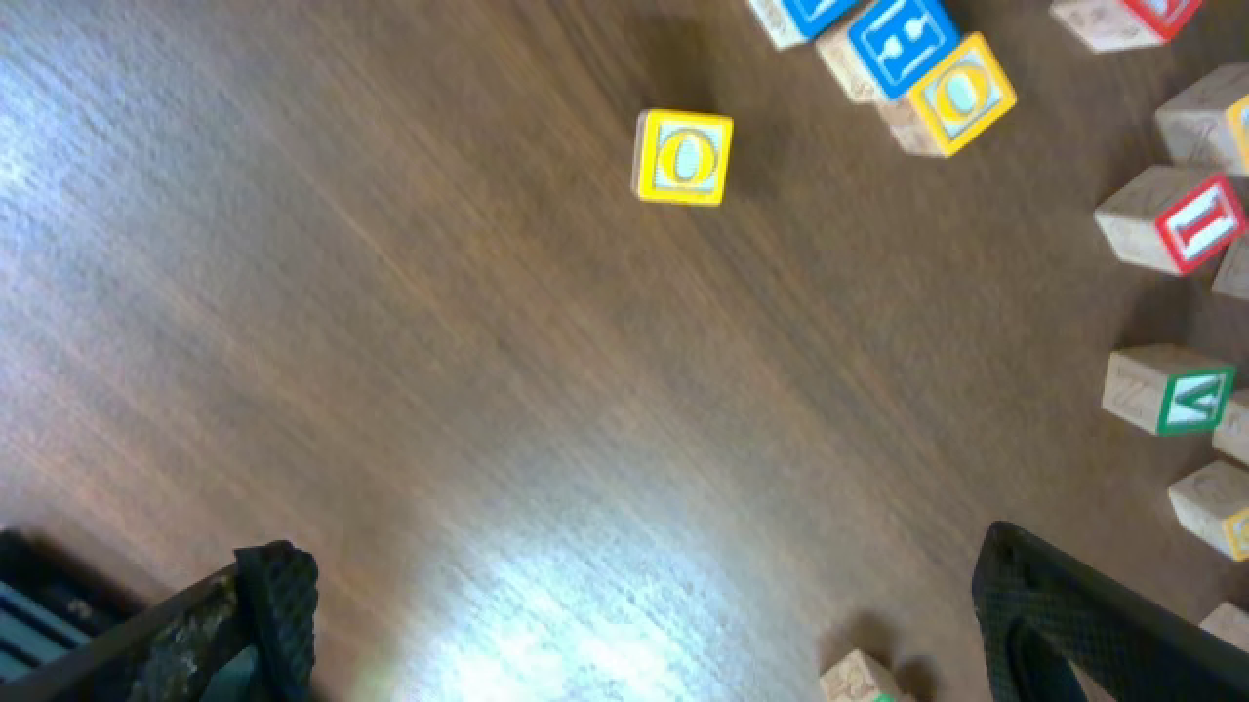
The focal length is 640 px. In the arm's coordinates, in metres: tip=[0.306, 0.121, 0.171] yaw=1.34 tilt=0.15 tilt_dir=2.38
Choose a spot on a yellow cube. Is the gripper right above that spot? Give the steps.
Yellow cube: at (684, 145)
Spot straight below the gripper: (588, 293)
Error right in the picture ≈ 0.033 m
Error up in the picture ≈ 0.061 m
Picture right, in the arm's axes = (cos(yaw), sin(yaw)) = (cos(1.34), sin(1.34)) = (0.229, 0.973)
Picture up, in the arm's axes = (-sin(yaw), cos(yaw)) = (-0.973, 0.229)
Move = error right × picture right + error up × picture up = 0.033 × (0.229, 0.973) + 0.061 × (-0.973, 0.229) = (-0.052, 0.046) m
New position = tip + move = (0.306, 0.121) + (-0.052, 0.046) = (0.254, 0.167) m
Distance to move = √((-0.052)² + 0.046²) = 0.069 m
Lined up (within 0.02 m)? 0.069 ≥ 0.02, so no
